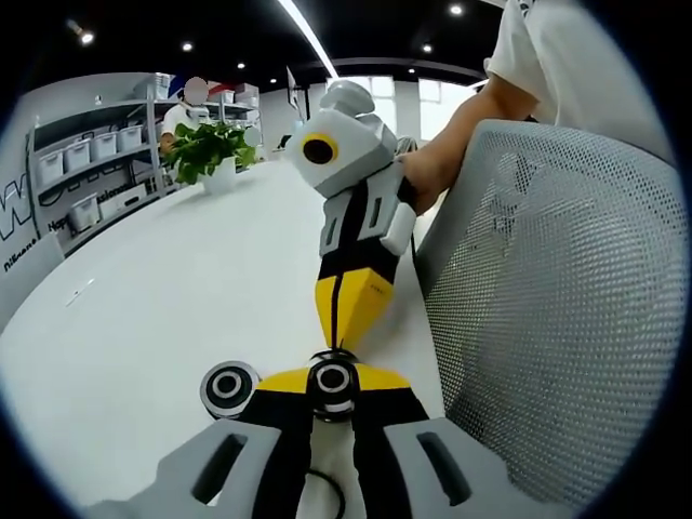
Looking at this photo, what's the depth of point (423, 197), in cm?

Point (423, 197) has a depth from the camera of 21.6 centimeters.

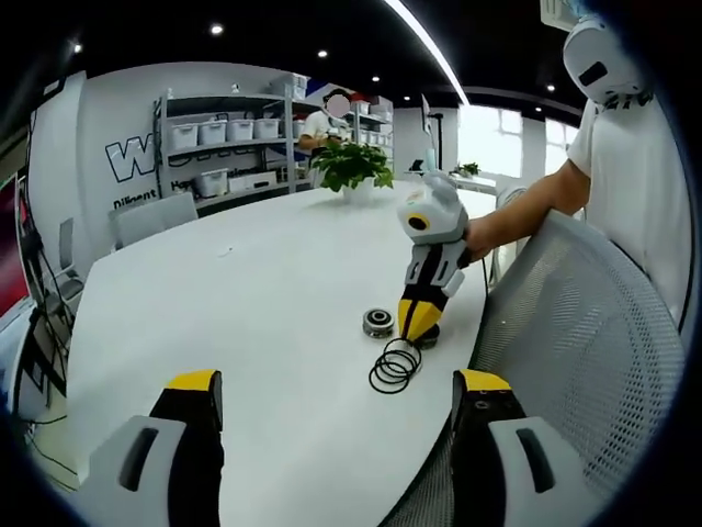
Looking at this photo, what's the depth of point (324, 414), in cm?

Point (324, 414) has a depth from the camera of 19.2 centimeters.

